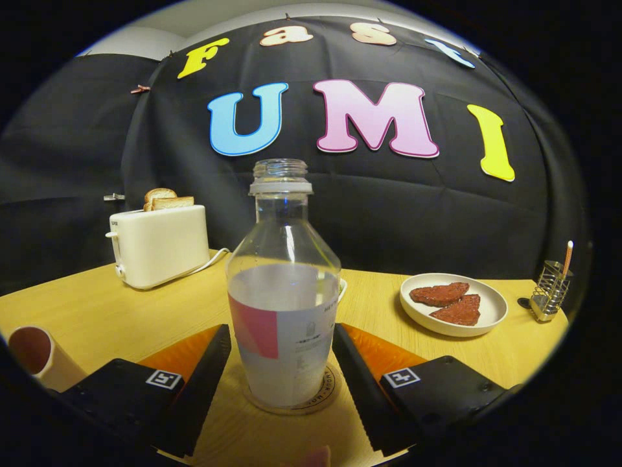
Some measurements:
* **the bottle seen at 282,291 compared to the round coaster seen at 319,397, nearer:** the bottle
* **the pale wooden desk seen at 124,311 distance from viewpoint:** 22.6 centimeters
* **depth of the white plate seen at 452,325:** 18.3 centimeters
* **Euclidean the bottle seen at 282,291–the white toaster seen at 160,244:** 36.8 centimeters
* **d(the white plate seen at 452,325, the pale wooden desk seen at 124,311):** 47.8 centimeters
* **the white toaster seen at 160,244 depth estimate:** 33.4 centimeters
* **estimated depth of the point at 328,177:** 54.3 centimeters
